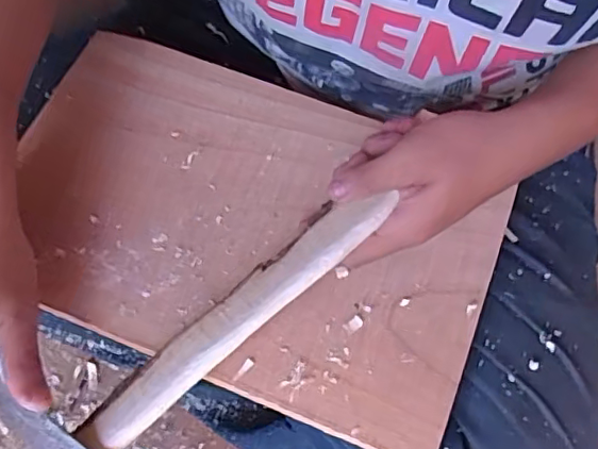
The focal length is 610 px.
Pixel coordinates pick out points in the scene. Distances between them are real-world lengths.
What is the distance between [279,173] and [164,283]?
0.104m

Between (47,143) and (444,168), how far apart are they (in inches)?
10.66

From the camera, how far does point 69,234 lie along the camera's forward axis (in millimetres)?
402

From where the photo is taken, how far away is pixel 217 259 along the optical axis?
0.395m

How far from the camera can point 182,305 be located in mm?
382

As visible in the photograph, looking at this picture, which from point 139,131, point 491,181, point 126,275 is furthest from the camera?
point 139,131

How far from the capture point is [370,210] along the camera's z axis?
0.354 metres

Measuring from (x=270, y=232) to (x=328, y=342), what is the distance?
8.1cm

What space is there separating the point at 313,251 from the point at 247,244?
2.45 inches

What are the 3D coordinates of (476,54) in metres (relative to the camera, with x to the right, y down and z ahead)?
(0.104, -0.099, 0.355)

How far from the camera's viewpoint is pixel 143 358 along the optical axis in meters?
0.511

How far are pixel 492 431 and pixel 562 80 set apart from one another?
0.689 ft

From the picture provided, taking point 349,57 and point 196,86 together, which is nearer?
point 349,57

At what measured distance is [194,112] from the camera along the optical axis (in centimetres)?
43.6

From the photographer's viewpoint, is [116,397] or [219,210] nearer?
[116,397]

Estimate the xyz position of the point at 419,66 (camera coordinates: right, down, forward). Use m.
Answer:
(0.074, -0.097, 0.376)

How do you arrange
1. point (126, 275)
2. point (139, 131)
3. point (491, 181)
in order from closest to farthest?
1. point (491, 181)
2. point (126, 275)
3. point (139, 131)

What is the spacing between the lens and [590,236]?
0.466m

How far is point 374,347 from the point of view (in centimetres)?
36.9

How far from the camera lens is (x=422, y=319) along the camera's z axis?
376 mm

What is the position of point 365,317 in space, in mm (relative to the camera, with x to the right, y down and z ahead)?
(41, 57, 377)

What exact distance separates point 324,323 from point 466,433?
0.108 m
